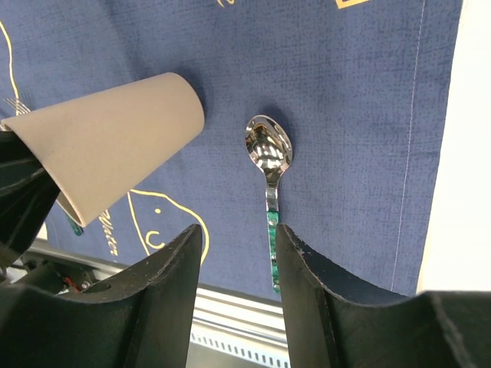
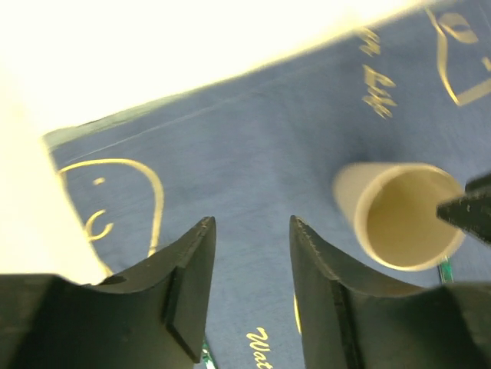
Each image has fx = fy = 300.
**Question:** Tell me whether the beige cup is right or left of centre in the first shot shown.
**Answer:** Left.

